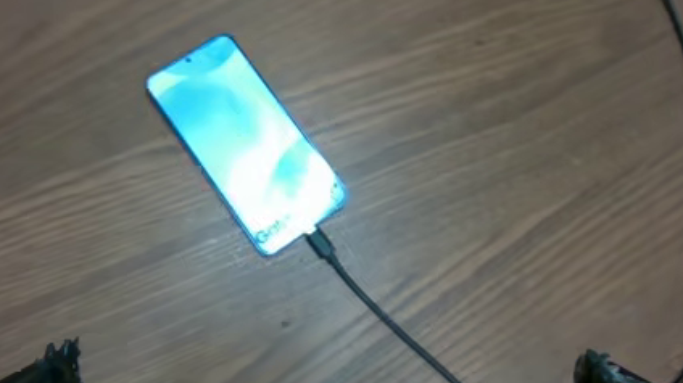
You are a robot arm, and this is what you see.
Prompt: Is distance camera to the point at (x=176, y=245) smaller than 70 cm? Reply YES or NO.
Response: YES

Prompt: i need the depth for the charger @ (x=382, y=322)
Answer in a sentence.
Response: As far as I can tell, the charger @ (x=382, y=322) is 36.9 cm from the camera.

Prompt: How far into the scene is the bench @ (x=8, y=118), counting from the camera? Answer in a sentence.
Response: The bench @ (x=8, y=118) lies at roughly 36.5 cm from the camera.

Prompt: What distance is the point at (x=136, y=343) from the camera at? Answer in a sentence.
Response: The camera sees the point at (x=136, y=343) at a depth of 34.3 cm.

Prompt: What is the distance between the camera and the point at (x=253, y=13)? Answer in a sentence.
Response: The distance between the lens and the point at (x=253, y=13) is 41.0 cm.

